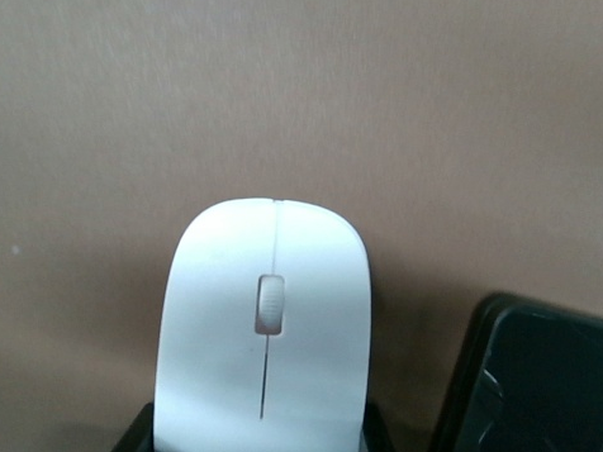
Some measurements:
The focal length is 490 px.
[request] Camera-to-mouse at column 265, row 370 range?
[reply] about 13.5 cm
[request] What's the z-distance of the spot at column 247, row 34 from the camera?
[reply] about 14.2 cm
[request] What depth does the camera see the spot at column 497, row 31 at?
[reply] about 14.7 cm
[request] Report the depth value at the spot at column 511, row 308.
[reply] about 14.6 cm
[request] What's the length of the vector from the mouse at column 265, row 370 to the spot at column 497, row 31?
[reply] about 12.0 cm
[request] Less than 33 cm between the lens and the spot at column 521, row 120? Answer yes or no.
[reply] yes
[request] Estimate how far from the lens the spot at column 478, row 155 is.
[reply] about 15.1 cm
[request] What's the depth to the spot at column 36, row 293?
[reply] about 14.5 cm
